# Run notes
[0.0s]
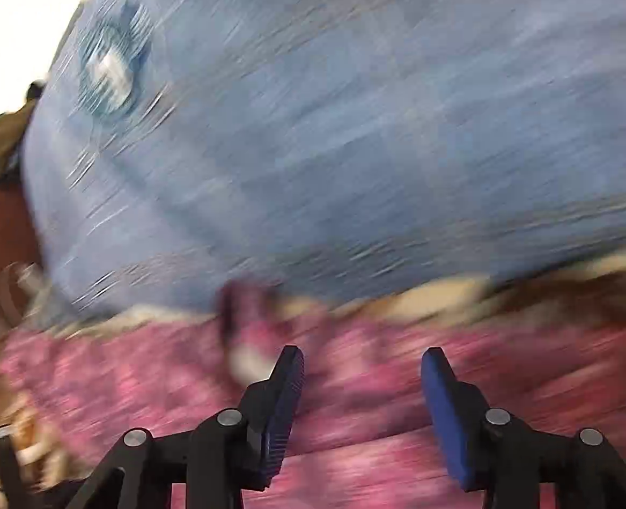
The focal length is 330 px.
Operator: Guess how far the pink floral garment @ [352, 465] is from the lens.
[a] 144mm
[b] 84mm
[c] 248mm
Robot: [a] 144mm
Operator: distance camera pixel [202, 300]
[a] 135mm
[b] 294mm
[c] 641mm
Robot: [b] 294mm
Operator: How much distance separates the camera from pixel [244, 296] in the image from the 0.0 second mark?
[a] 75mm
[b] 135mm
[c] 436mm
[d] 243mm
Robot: [d] 243mm
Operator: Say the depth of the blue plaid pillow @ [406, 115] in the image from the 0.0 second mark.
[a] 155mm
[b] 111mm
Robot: [a] 155mm
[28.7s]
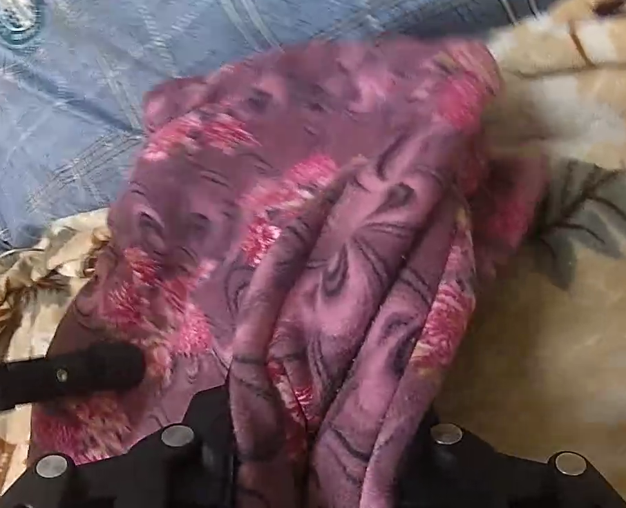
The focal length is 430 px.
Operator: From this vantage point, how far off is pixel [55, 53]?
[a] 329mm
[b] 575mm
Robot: [a] 329mm
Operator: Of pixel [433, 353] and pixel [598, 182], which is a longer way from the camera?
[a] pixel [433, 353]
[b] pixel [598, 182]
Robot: [b] pixel [598, 182]
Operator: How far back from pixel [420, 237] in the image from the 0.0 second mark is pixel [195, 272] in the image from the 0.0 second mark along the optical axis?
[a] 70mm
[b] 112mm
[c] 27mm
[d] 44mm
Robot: [b] 112mm
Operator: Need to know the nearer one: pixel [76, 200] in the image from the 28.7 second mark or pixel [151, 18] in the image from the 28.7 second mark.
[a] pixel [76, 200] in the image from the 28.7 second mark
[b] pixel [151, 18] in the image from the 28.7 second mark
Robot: [b] pixel [151, 18] in the image from the 28.7 second mark
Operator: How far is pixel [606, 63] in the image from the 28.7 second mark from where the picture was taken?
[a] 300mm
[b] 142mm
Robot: [b] 142mm
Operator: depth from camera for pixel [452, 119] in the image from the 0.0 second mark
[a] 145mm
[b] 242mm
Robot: [a] 145mm
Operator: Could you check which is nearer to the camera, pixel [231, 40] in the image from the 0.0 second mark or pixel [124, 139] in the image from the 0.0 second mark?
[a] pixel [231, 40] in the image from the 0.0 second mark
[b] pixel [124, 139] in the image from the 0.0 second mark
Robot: [a] pixel [231, 40] in the image from the 0.0 second mark
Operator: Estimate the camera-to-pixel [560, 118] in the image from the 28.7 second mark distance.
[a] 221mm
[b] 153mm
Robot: [b] 153mm
